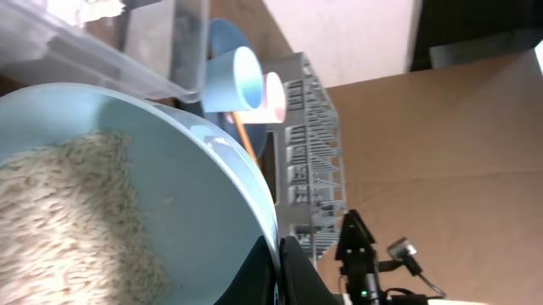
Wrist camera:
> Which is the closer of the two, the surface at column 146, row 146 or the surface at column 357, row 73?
The surface at column 146, row 146
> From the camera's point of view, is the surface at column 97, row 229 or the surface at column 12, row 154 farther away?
The surface at column 97, row 229
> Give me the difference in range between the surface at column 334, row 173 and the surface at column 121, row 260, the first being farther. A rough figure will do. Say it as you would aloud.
Eighty-four centimetres
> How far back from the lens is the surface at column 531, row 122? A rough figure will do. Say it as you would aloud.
Ninety-one centimetres
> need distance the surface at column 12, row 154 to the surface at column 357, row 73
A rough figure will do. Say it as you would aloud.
One hundred nine centimetres
